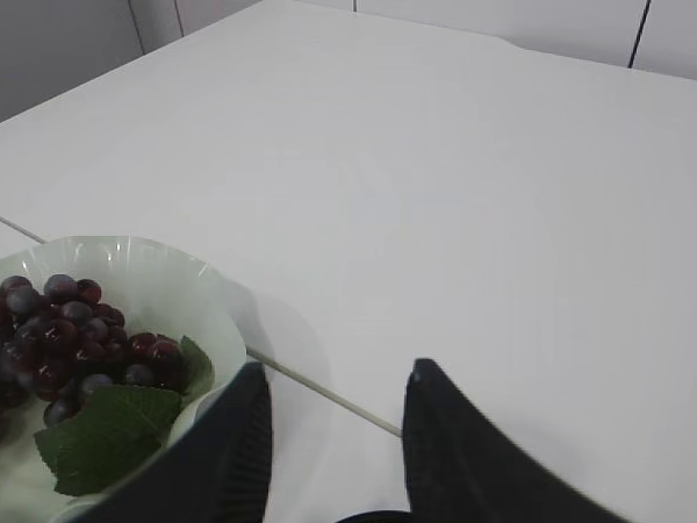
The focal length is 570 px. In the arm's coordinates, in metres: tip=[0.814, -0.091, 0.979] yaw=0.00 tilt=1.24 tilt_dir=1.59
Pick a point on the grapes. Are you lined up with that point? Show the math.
Grapes: at (48, 342)
Spot straight below the gripper: below the image
Offset right in the image ≈ -0.155 m
Offset up in the image ≈ 0.125 m
Image right, in the arm's axes = (cos(yaw), sin(yaw)) = (cos(0.00), sin(0.00)) = (1.000, 0.000)
Image up, in the arm's axes = (-sin(yaw), cos(yaw)) = (0.000, 1.000)
Move = offset right * image right + offset up * image up = -0.155 * (1.000, 0.000) + 0.125 * (0.000, 1.000) = (-0.155, 0.125) m
New position = tip + move = (0.814, -0.091) + (-0.155, 0.125) = (0.659, 0.034) m
Length of the move = sqrt((-0.155)^2 + 0.125^2) = 0.199 m
Lined up (within 0.02 m)? 0.199 >= 0.02, so no
